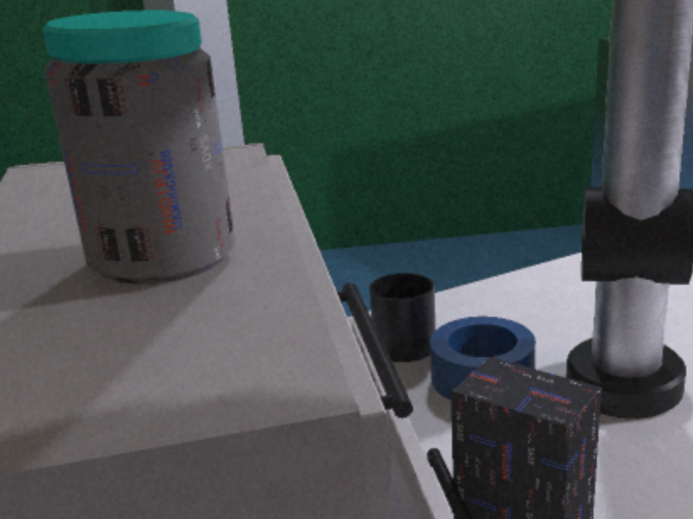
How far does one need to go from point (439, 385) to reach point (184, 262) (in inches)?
20.40

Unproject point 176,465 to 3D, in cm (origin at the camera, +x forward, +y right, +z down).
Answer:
(30.7, -5.9, 7.4)

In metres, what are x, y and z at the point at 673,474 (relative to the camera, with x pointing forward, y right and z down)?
(0.740, 0.301, 0.199)

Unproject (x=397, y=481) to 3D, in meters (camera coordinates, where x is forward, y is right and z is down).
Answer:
(0.574, 0.035, 0.152)

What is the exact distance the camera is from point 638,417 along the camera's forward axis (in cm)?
82.0

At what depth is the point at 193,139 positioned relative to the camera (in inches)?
16.33

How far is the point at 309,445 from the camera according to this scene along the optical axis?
314 mm

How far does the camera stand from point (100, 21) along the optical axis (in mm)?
413

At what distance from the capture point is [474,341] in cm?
94.9

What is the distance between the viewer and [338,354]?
13.94 inches

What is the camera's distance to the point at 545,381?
630 mm

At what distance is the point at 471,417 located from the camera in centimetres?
62.5

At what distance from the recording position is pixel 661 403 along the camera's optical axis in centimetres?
81.8
